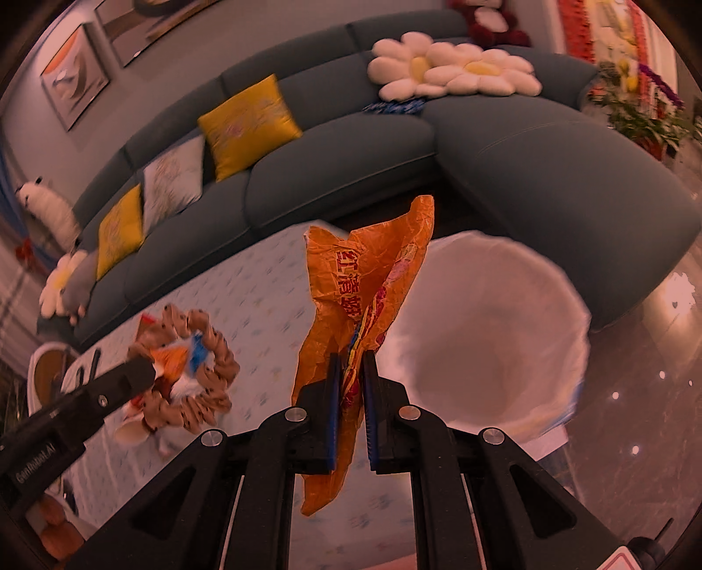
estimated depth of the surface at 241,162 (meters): 1.03
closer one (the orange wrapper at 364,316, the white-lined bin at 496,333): orange wrapper
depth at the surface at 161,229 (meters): 0.98
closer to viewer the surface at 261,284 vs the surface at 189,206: surface at 261,284
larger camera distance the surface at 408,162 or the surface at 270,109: surface at 270,109
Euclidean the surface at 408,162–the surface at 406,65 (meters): 0.68
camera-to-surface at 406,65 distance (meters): 0.94
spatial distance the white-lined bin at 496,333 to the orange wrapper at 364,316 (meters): 0.40
